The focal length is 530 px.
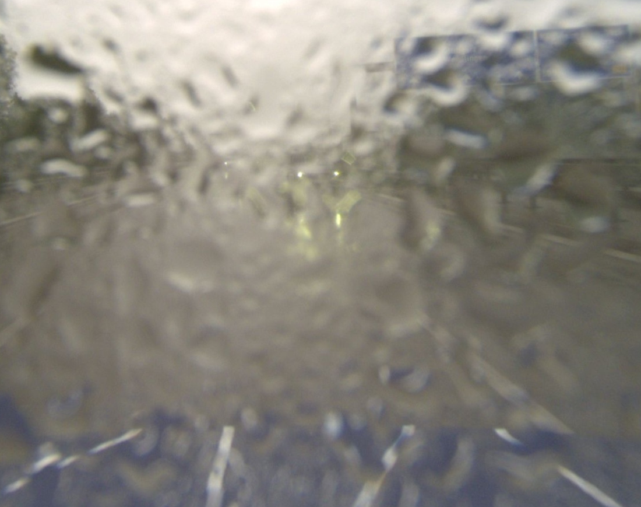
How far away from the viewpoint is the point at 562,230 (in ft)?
36.6

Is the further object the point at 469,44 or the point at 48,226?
the point at 469,44

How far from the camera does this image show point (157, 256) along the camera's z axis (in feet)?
26.5

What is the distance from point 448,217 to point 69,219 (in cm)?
1017

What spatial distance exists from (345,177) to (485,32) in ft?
55.4

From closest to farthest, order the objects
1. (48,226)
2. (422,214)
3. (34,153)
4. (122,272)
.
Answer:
1. (122,272)
2. (48,226)
3. (422,214)
4. (34,153)

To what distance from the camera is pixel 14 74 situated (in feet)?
129

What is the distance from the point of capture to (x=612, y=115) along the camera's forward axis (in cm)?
6223

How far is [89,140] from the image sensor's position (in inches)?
2859

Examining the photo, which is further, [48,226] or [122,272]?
[48,226]

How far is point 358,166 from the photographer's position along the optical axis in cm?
2933

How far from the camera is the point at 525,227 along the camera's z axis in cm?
1199

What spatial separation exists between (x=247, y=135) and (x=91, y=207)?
9.16m

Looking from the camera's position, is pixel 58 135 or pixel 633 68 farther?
pixel 58 135

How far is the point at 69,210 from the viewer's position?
16.6m

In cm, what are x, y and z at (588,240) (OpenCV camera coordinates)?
(445, -33, 1014)

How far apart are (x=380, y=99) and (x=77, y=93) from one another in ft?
164

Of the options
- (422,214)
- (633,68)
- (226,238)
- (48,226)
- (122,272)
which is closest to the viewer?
(122,272)

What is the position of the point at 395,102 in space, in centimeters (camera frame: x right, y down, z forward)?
(515, -1093, 3849)

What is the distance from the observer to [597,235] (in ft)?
33.9

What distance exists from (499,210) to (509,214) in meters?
1.00

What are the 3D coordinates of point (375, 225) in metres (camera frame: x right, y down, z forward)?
(1.13, -0.69, 12.41)

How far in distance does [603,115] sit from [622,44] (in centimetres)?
2527
